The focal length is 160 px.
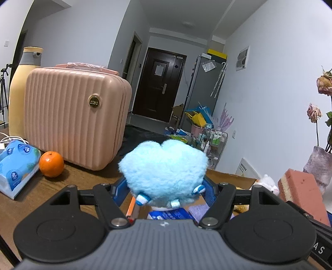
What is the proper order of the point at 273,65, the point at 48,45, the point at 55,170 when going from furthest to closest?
the point at 48,45 → the point at 273,65 → the point at 55,170

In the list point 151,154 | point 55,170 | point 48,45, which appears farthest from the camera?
point 48,45

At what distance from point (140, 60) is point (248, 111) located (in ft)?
11.381

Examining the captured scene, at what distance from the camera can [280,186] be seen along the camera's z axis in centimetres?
16.1

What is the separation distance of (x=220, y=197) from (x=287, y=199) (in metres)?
0.134

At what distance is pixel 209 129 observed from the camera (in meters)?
2.070

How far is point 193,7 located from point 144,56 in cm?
235.8

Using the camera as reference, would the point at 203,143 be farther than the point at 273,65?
Yes

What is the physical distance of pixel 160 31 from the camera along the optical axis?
11.961 feet

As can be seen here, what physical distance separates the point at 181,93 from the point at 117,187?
15.019ft

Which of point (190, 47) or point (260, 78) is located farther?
point (190, 47)

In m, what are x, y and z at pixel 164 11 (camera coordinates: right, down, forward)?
(-0.031, -2.736, 2.507)

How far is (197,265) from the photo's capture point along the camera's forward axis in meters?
0.036

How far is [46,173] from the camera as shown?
25.7 cm

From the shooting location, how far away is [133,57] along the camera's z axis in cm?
353.0

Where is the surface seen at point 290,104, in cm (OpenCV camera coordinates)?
(86.7, -23.4, 80.0)

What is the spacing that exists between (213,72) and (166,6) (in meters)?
1.701

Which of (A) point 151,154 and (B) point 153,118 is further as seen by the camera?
(B) point 153,118

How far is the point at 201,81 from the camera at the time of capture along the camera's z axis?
104.49 inches

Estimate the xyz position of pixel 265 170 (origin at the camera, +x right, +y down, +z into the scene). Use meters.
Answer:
(0.737, 0.234, 0.959)

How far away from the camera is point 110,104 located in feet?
0.972

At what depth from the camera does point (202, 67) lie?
2577 millimetres

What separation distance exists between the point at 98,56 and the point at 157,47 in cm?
243.7
